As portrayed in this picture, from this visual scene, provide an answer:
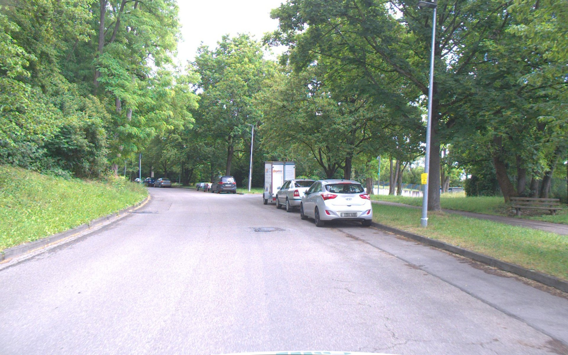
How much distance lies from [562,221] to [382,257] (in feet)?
44.7

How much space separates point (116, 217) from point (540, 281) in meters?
13.6

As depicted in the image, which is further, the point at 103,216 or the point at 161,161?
the point at 161,161

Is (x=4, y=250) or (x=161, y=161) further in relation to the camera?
(x=161, y=161)

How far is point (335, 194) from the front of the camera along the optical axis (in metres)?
15.0

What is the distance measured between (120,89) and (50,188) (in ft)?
28.2

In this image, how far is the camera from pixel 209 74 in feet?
166

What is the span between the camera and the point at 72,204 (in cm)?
1528

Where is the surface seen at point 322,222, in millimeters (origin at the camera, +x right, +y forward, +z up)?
(1096, 15231, -1469)

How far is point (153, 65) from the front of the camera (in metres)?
28.4

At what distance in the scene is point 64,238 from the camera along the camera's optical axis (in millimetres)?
11090

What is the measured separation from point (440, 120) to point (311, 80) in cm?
1076

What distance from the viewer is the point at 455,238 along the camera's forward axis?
11058 millimetres

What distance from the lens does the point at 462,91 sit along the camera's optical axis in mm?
14620

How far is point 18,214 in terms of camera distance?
11677 millimetres

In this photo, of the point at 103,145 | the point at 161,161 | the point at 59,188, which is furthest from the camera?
the point at 161,161

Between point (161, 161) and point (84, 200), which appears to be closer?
point (84, 200)

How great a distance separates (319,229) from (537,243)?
609 centimetres

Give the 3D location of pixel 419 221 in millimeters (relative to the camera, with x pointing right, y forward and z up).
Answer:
(3864, 14156, -1326)

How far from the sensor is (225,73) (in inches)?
1813

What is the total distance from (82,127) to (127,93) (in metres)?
4.59

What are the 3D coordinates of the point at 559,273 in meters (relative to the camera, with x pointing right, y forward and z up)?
(4.11, 7.24, -1.42)

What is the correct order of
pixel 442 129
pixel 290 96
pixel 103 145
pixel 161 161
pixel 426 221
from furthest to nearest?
1. pixel 161 161
2. pixel 290 96
3. pixel 103 145
4. pixel 442 129
5. pixel 426 221
